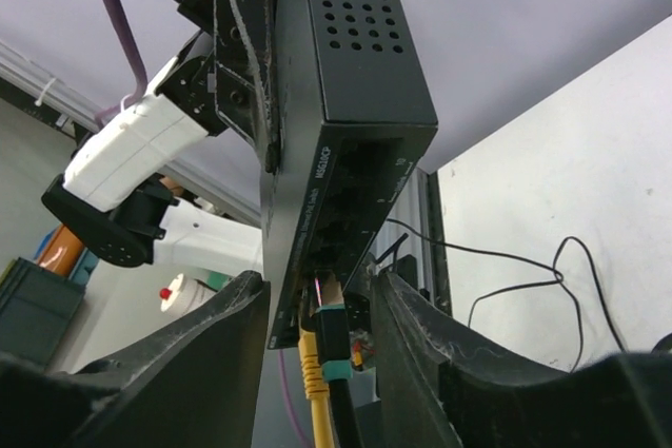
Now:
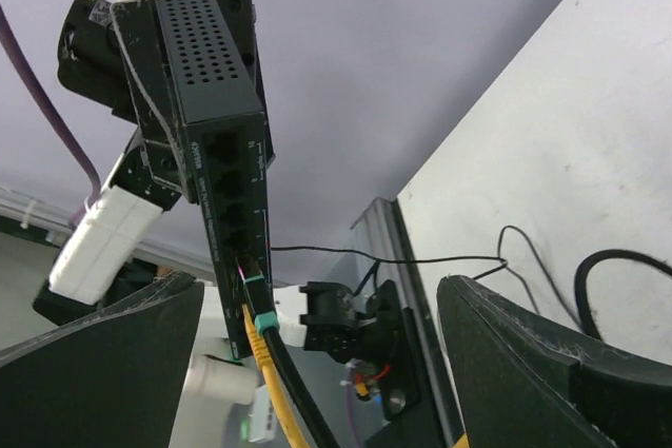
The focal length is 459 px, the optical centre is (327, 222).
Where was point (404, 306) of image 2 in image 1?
[422, 286]
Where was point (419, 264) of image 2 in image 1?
[449, 248]
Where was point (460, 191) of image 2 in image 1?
[514, 184]
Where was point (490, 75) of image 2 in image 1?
[577, 67]
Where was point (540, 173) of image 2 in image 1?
[615, 189]
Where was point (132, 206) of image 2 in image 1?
[175, 121]
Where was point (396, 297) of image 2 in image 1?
[415, 275]
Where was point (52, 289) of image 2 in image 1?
[65, 186]
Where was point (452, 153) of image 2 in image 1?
[513, 141]
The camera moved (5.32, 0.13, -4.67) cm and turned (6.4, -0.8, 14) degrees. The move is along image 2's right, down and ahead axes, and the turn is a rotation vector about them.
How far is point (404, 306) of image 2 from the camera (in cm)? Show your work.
Match in image 1: (422, 286)
Lens distortion: small
Without the rotation = (422, 286) rotated by (-6.4, 0.8, -14) degrees = (450, 313)
Shift in x = 450 − 404 = 46 px
Pixels from centre = 450 − 327 = 123 px
Depth = (focal length × move right − pixels from centre × move ahead) ÷ shift = (459 × 5.32 − 123 × (-4.67)) ÷ 46 = (2441.88 − (-574.41)) ÷ 46 = 3016.29 ÷ 46 = 65.6 cm
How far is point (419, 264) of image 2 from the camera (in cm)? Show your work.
Match in image 1: (449, 248)
Lens distortion: small
Without the rotation = (449, 248) rotated by (-6.4, 0.8, -14) degrees = (466, 268)
Shift in x = 466 − 419 = 47 px
Pixels from centre = 466 − 327 = 139 px
Depth = (focal length × move right − pixels from centre × move ahead) ÷ shift = (459 × 5.32 − 139 × (-4.67)) ÷ 47 = (2441.88 − (-649.13)) ÷ 47 = 3091.01 ÷ 47 = 65.8 cm
